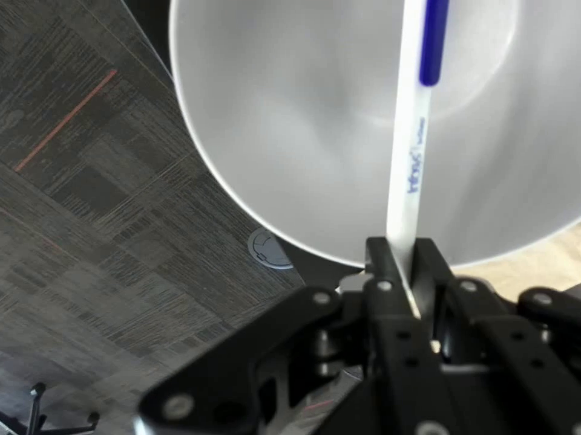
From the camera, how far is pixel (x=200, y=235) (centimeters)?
169.3 centimeters.
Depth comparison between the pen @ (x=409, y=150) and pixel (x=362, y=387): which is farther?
It would be the pen @ (x=409, y=150).
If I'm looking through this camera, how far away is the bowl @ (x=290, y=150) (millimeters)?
Its depth is about 192 millimeters.
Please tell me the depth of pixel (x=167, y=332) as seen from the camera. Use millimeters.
I'd say 2126 millimeters.
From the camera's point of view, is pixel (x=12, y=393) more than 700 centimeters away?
No.
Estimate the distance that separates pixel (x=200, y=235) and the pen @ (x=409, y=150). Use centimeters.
Close to 160.4 centimeters.
